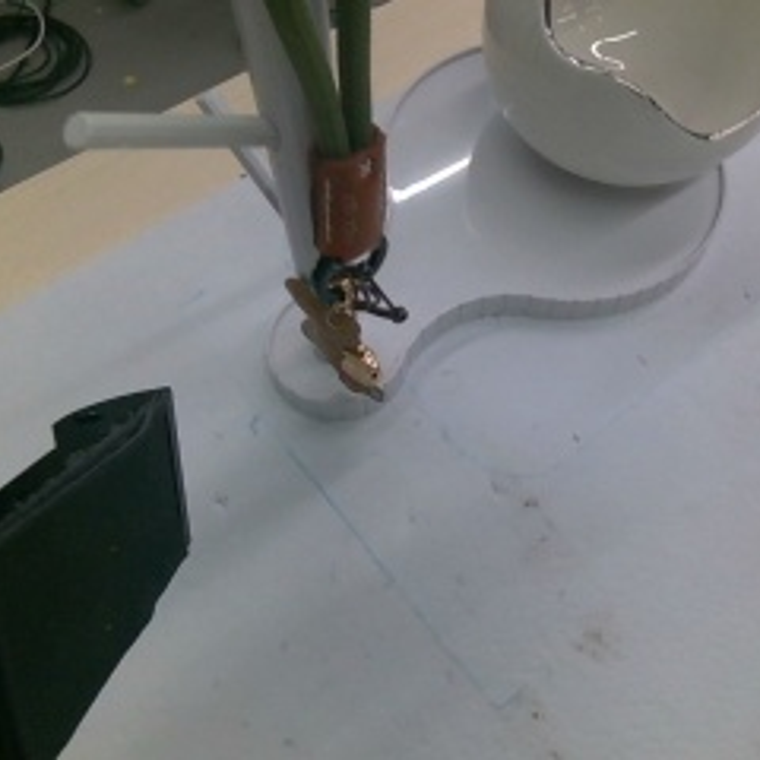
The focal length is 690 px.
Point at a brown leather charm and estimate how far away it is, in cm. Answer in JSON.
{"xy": [346, 178], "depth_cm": 17.1}
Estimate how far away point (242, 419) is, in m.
0.283
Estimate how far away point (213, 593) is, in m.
0.252
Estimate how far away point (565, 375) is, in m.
0.298
